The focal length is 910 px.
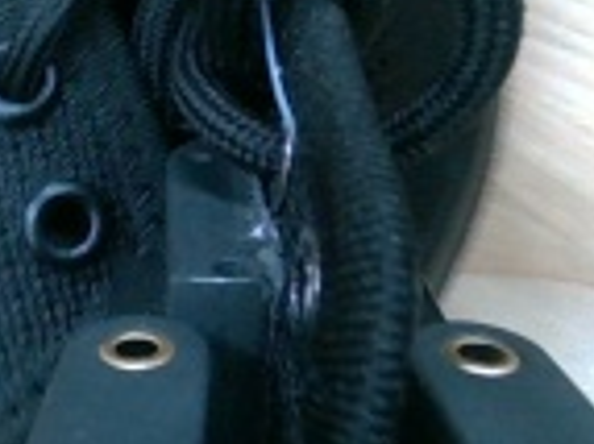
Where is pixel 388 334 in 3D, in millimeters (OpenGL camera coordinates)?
(7, -9, -76)

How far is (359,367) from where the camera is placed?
75 mm

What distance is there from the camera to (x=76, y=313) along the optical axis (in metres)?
0.095

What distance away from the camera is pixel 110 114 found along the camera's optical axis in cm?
10.3

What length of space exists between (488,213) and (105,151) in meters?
0.096

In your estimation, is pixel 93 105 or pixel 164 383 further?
pixel 93 105

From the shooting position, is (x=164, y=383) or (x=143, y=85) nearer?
(x=164, y=383)

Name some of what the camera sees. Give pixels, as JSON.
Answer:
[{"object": "looped lace", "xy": [342, 35]}]

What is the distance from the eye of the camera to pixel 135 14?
109 millimetres

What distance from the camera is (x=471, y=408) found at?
0.232 feet

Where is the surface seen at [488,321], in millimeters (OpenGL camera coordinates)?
(34, -18, -169)

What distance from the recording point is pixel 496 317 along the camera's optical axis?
0.169m

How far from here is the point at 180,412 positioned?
0.067 meters

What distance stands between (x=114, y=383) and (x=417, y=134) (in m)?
0.049

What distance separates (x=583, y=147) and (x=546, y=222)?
1.8 centimetres

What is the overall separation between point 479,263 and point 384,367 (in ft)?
0.335

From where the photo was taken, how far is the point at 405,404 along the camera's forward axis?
0.250 ft

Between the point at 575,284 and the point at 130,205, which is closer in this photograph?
the point at 130,205
